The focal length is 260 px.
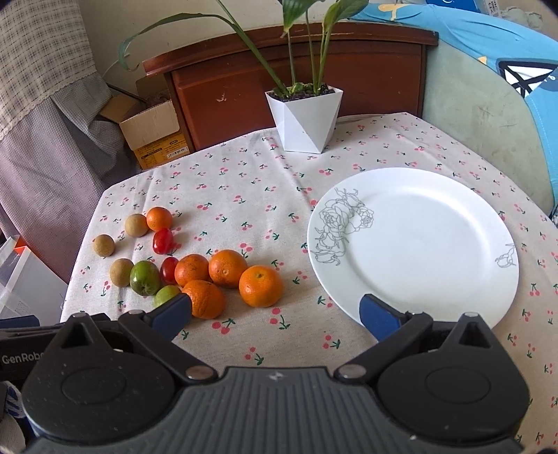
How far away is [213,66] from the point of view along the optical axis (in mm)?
309

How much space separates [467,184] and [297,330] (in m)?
0.268

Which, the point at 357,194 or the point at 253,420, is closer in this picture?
the point at 253,420

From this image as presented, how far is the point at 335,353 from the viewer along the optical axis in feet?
0.533

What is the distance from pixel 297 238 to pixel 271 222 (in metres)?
0.033

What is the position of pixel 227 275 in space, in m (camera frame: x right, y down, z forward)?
(-0.037, 0.032, 0.198)

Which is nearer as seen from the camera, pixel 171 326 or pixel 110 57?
pixel 171 326

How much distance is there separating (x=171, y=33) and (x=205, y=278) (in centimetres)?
73.0

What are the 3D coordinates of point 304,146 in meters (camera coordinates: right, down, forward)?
(0.041, -0.123, 0.348)

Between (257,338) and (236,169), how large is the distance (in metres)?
0.240

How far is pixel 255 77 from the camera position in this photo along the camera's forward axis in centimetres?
33.8

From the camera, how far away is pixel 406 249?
0.208 metres

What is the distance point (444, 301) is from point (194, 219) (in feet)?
0.856

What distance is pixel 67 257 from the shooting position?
1.481 ft

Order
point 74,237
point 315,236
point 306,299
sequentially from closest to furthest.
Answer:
point 306,299, point 315,236, point 74,237

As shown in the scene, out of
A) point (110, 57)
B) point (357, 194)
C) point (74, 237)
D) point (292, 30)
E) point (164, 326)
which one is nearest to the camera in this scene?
point (164, 326)

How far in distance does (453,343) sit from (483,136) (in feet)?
1.405

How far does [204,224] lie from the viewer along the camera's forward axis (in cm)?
27.5

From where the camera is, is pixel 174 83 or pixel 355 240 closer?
pixel 355 240

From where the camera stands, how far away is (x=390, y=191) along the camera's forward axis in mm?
258

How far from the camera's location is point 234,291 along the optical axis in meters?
0.209

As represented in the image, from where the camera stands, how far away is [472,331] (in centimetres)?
6.8

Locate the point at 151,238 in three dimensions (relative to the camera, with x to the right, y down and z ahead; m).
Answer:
(-0.140, 0.004, 0.271)
